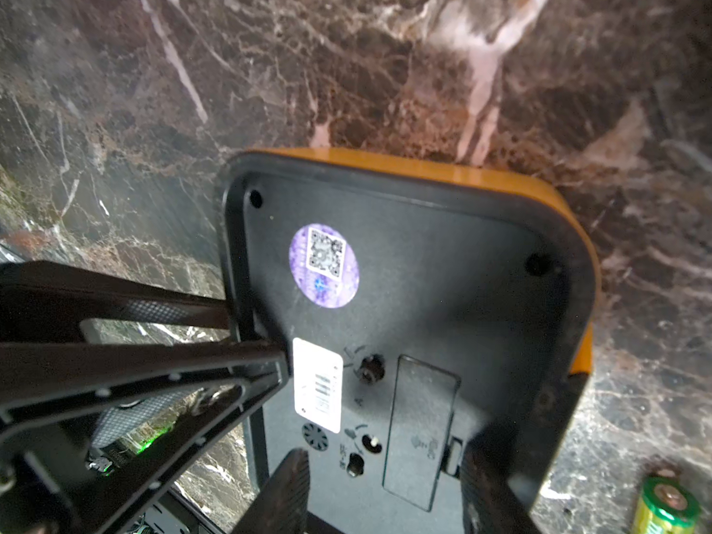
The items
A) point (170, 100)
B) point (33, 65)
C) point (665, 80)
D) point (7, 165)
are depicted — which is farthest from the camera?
point (7, 165)

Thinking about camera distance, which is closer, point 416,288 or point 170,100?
point 416,288

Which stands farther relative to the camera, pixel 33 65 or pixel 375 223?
pixel 33 65

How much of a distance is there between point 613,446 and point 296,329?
11.5 cm

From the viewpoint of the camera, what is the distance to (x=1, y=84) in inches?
8.44

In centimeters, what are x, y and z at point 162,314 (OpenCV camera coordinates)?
(-6.8, 1.6, 11.9)

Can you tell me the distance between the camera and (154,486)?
3.96 inches

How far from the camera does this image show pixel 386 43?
9.9cm

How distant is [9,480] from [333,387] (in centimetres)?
7.6

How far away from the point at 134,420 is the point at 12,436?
0.059m

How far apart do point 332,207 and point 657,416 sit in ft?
0.385

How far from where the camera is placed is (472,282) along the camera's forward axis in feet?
0.236

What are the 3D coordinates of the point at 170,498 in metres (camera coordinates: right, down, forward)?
(-0.177, 0.208, 0.316)

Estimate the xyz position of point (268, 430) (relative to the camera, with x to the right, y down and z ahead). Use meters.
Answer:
(-0.035, 0.063, 0.133)

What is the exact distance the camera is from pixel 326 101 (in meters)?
0.114

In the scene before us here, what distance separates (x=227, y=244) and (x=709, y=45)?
0.128 m

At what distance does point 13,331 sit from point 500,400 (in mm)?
145

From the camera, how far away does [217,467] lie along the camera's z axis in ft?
0.835

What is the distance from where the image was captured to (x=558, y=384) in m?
0.064

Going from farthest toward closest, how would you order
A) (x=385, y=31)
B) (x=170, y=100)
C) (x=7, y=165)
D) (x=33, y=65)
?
(x=7, y=165) > (x=33, y=65) > (x=170, y=100) > (x=385, y=31)

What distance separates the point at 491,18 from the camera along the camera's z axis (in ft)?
0.276

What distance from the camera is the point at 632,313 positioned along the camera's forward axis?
0.087 m
